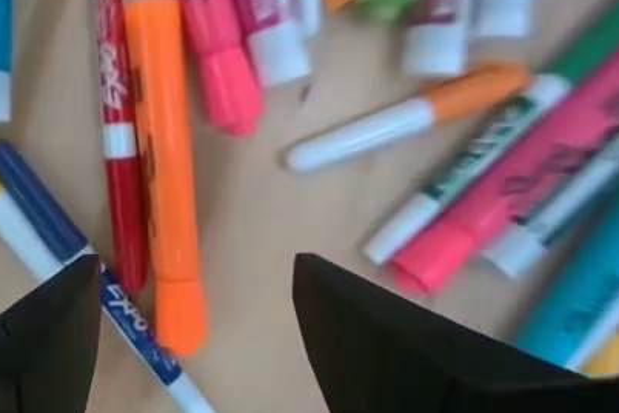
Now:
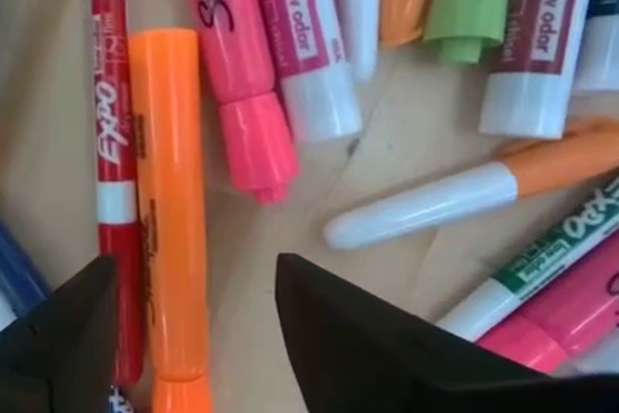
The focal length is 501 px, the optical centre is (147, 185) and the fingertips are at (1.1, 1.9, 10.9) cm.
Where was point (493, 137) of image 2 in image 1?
[412, 78]
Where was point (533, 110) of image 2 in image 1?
[441, 54]
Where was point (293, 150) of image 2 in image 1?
[258, 92]
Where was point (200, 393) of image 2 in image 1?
[195, 293]
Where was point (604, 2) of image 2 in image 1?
out of view
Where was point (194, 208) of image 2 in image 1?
[183, 144]
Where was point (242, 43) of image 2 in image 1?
[214, 9]
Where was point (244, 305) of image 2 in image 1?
[228, 222]
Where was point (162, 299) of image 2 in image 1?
[160, 217]
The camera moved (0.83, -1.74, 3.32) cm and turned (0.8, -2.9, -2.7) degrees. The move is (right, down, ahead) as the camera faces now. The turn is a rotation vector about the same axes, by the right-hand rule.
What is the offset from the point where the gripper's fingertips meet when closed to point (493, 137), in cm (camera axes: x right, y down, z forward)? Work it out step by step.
Match in image 1: (412, 78)
Lens distortion: small
Corrected for the turn = (412, 78) rotated by (-0.8, 2.9, 2.7) degrees = (449, 96)
Parallax in x = 449 - 493 = -44 px
Pixels from centre = 449 - 147 = 302 px
Depth = (focal length * move right - pixels from centre * move ahead) / parallax = (501 * 0.83 - 302 * 3.32) / (-44) = (415.83 - 1002.64) / (-44) = -586.81 / (-44) = 13.3 cm
Right of the camera = (x - centre x) * depth / focal length = (493 - 147) * 13.3 / 501 = 9.2 cm
Down from the camera = (y - centre y) * depth / focal length = (137 - 185) * 13.3 / 501 = -1.3 cm
From the fingertips = (right, down, depth) - fingertips = (9.2, -1.3, 13.3) - (1.1, 1.9, 10.9) = (8.1, -3.2, 2.4) cm
Would the fingertips close on that exact spot? no
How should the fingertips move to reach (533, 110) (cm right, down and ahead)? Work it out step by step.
Match in image 1: (441, 54)
Lens distortion: small
Corrected for the turn = (441, 54) rotated by (-0.8, 2.9, 2.7) degrees = (481, 72)
Parallax in x = 481 - 533 = -52 px
Pixels from centre = 481 - 147 = 334 px
Depth = (focal length * move right - pixels from centre * move ahead) / parallax = (501 * 0.83 - 334 * 3.32) / (-52) = (415.83 - 1108.88) / (-52) = -693.05 / (-52) = 13.3 cm
Right of the camera ~ 10.4 cm
Down from the camera ~ -2.0 cm
From the fingertips = (right, down, depth) - fingertips = (10.4, -2.0, 13.3) - (1.1, 1.9, 10.9) = (9.3, -3.9, 2.4) cm
Would the fingertips close on that exact spot? no
